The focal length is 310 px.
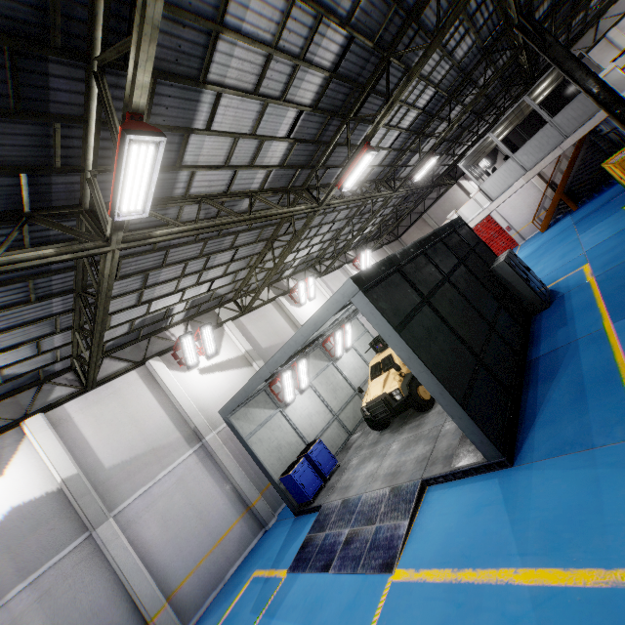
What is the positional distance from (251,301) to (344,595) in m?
12.4

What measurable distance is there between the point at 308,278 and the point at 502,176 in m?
12.3

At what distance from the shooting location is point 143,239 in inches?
263

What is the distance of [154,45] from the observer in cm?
392

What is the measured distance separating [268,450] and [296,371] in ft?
10.5

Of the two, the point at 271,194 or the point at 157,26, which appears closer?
the point at 157,26

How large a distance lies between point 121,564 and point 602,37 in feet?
124

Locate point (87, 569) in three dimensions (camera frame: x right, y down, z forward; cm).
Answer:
(-638, 729, 885)

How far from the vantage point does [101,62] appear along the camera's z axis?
4477mm

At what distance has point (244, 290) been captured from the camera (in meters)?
16.3

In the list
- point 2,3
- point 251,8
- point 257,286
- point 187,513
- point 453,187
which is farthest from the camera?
point 453,187

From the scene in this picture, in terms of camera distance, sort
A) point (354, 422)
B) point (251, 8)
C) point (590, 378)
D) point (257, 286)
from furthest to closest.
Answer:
point (257, 286), point (354, 422), point (590, 378), point (251, 8)

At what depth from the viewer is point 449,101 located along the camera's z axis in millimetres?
14633

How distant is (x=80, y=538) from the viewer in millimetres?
9117

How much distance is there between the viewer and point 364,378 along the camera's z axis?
16.1m

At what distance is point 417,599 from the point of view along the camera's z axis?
15.4ft

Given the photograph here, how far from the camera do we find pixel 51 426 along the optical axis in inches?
394

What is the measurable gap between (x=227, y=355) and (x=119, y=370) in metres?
4.42

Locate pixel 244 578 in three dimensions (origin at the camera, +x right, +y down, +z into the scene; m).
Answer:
(-2.07, 8.12, 9.54)

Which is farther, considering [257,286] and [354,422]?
[257,286]

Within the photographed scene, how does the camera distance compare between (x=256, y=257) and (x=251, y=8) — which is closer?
(x=251, y=8)

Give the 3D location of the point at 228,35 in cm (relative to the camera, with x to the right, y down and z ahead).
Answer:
(-150, -492, 555)

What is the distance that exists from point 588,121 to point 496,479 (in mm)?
17845
